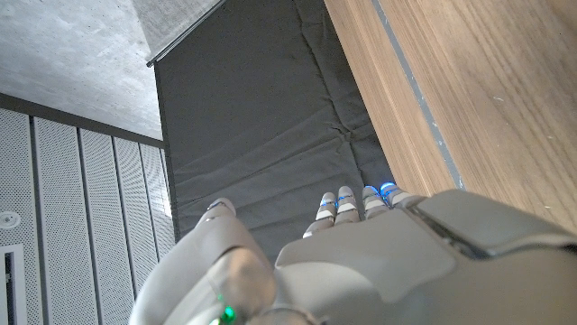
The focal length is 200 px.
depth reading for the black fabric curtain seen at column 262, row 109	77.3 centimeters.
